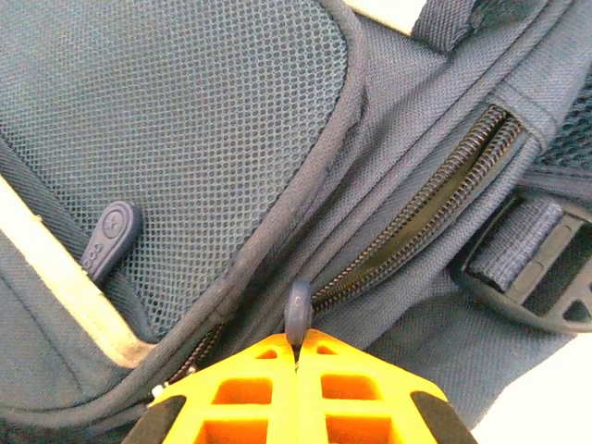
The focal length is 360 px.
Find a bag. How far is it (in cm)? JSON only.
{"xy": [289, 141], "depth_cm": 9.3}
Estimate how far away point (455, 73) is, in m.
0.100
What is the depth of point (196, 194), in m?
0.102
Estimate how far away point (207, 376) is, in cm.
7.0
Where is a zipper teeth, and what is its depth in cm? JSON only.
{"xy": [331, 293], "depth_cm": 10.5}
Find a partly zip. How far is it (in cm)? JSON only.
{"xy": [486, 145], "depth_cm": 10.1}
